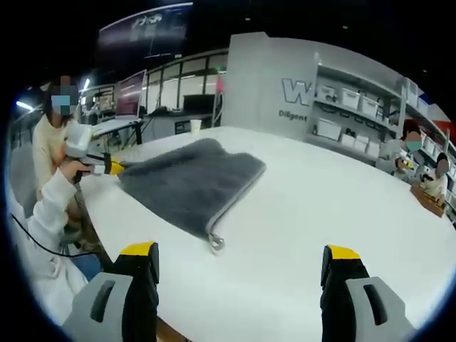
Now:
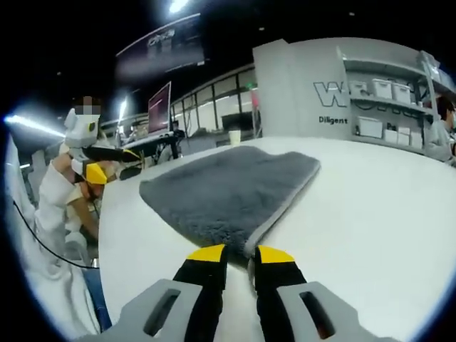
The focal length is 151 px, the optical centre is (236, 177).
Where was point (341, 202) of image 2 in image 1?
[274, 202]
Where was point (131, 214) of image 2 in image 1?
[116, 203]
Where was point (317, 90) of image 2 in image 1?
[284, 85]
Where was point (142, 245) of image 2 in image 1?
[136, 228]
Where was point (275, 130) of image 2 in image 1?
[234, 117]
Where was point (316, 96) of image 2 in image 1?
[281, 91]
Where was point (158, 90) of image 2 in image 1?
[132, 74]
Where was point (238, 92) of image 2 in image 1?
[205, 74]
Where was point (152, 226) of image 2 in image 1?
[138, 213]
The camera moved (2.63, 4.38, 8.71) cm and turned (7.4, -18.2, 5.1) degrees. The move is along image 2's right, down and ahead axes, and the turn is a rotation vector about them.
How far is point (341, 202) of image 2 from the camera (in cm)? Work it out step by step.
Same point in image 1: (274, 202)
Lens distortion: too large to triangulate
Depth ≈ 19.0 cm
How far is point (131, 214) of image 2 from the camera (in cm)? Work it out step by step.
Same point in image 1: (116, 203)
Lens distortion: too large to triangulate
Depth ≈ 22.3 cm
